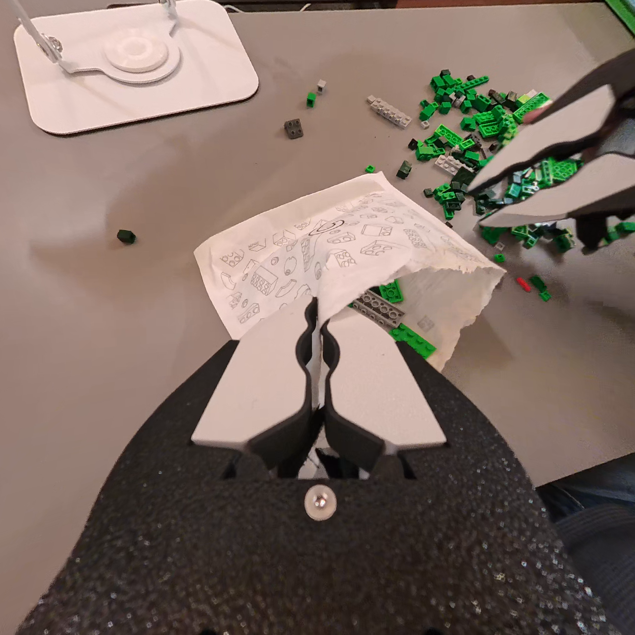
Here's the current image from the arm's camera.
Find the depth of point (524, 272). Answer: About 27 centimetres.
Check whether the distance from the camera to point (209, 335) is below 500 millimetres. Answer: Yes.
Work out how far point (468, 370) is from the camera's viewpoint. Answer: About 24 centimetres.
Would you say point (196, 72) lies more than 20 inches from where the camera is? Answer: No.
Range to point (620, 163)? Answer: About 18 centimetres.
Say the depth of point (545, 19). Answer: About 39 centimetres.
